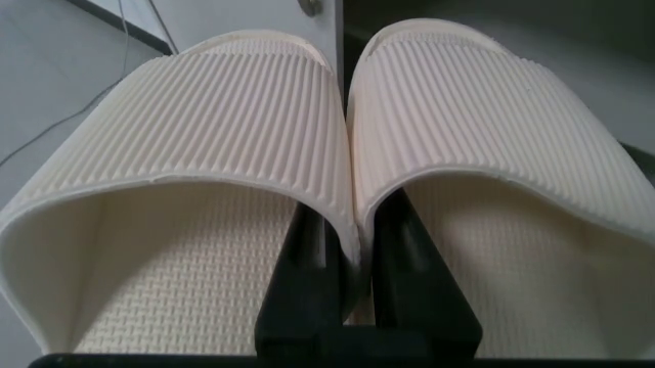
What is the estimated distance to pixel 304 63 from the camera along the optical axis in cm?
13.5

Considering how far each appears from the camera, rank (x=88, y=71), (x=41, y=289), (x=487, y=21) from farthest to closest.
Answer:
(x=88, y=71) → (x=487, y=21) → (x=41, y=289)

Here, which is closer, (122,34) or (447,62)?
(447,62)

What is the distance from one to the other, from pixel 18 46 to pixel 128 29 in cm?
50.0

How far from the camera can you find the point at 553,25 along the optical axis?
0.984ft

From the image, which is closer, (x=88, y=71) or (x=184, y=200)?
(x=184, y=200)

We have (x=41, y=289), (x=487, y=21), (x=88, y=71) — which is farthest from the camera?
(x=88, y=71)

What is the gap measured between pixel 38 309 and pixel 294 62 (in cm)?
11.8

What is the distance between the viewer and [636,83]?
28.3 cm

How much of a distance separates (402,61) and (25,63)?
1816mm

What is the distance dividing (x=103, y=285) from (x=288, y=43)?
0.446ft

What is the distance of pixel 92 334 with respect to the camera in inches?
4.27

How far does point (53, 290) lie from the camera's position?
0.107m

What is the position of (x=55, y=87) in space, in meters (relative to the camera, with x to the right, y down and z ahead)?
(-1.036, -0.365, 1.283)

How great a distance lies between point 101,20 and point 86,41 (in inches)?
5.04

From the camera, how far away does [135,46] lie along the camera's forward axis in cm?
134.8

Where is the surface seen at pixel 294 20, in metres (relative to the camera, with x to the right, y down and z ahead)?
(-0.028, -0.140, 0.291)

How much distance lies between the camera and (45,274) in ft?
0.341

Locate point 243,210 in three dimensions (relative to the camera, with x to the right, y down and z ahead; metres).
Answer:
(-0.031, 0.010, 0.125)

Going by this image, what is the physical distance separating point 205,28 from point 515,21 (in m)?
0.326

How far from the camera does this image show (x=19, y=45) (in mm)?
1425

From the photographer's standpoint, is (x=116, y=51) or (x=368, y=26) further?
(x=116, y=51)

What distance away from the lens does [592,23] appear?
28.8 centimetres
